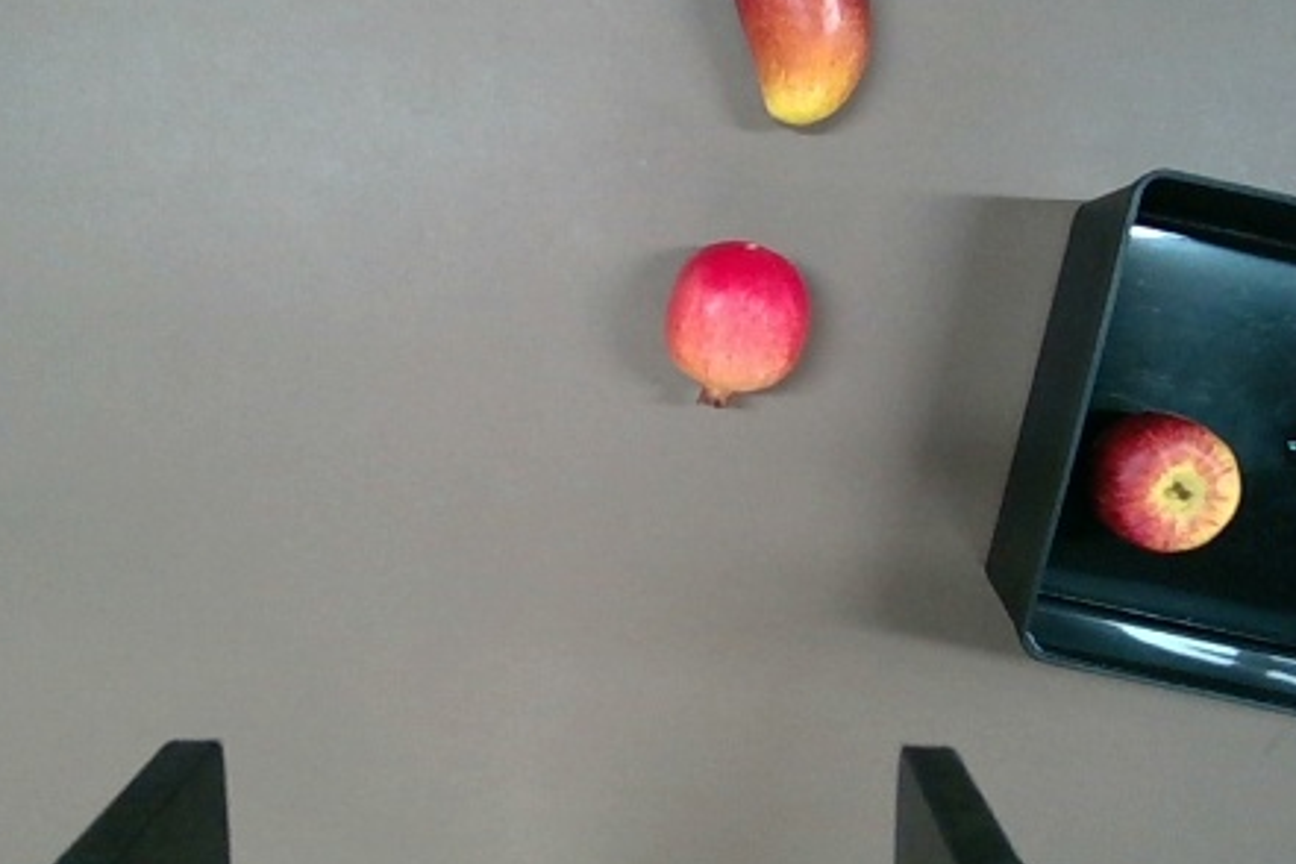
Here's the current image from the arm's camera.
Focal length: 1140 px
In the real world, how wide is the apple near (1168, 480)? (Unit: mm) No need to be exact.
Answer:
72 mm.
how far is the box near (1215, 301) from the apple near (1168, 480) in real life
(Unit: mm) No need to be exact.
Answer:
121 mm.
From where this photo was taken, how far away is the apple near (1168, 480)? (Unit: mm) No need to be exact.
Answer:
576 mm.
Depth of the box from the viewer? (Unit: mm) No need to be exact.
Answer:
630 mm.
